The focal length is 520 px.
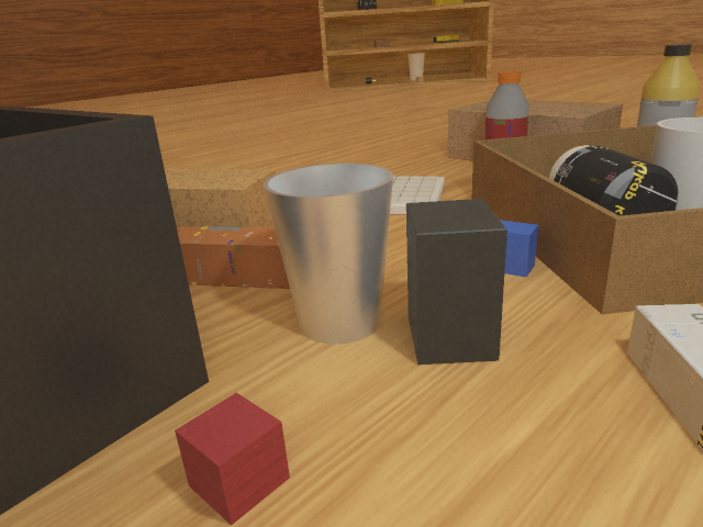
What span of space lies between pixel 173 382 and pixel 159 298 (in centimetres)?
5.7

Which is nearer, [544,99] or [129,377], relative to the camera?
[129,377]

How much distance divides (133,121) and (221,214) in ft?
0.80

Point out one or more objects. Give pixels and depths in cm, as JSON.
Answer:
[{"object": "box", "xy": [455, 280], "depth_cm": 31.8}, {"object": "jar", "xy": [616, 180], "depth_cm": 46.5}, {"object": "cup", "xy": [333, 245], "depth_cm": 33.2}, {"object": "block", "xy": [233, 456], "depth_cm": 23.0}]

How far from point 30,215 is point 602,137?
625 millimetres

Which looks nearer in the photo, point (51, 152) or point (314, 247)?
point (51, 152)

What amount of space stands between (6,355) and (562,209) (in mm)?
394

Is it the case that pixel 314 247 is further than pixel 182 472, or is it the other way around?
pixel 314 247

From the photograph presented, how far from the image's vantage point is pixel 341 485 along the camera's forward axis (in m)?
0.26

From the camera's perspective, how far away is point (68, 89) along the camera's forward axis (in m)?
2.35

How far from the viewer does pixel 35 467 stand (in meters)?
0.26

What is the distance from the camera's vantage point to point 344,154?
0.96 meters

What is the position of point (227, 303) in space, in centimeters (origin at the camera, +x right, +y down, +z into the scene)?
(-10.5, 3.4, 44.2)

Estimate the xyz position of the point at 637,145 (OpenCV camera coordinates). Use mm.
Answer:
(358, -148, 651)

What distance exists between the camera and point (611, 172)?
0.47 metres

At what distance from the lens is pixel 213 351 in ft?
1.23

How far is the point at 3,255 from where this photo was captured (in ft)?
0.76

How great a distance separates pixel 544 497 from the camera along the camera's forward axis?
0.794ft
